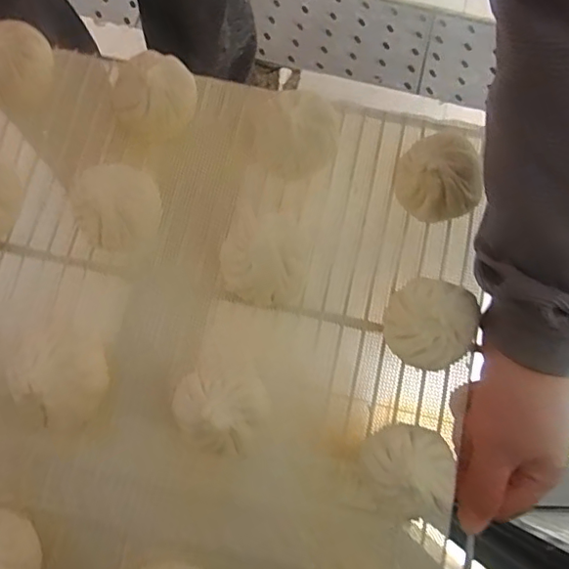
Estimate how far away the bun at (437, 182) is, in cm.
34.7
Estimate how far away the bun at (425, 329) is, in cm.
32.4
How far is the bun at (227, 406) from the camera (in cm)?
31.3
